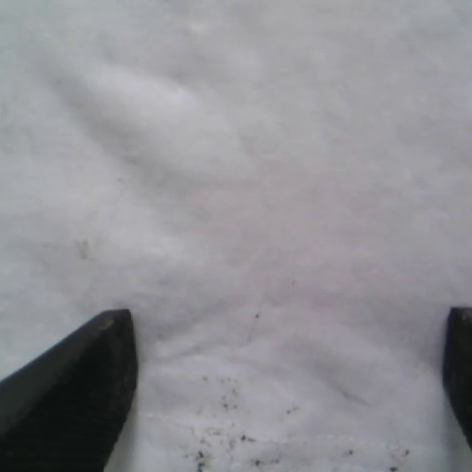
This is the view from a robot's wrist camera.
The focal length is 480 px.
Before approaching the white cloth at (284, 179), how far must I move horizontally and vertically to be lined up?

left 0.2 centimetres, up 4.0 centimetres

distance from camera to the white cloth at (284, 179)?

approximately 11.4 centimetres

